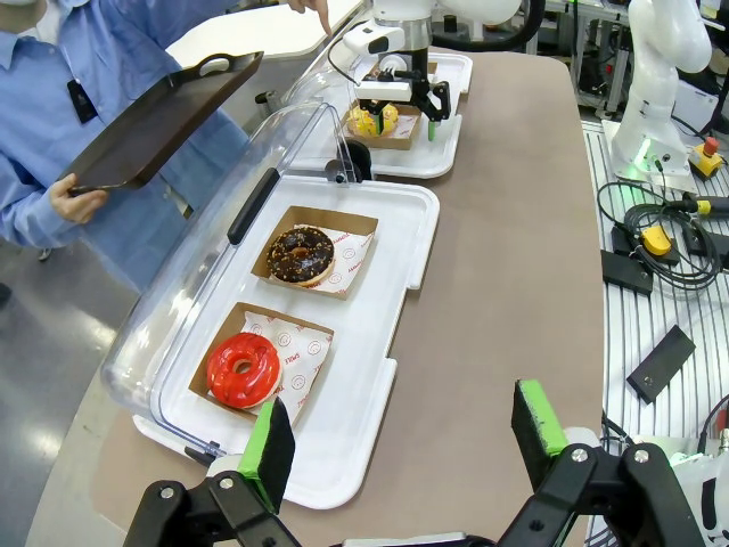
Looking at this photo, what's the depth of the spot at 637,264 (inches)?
25.4 in.
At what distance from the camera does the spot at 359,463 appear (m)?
0.391 m.
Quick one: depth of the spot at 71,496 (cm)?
116.8 cm.
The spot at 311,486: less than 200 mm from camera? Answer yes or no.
No.
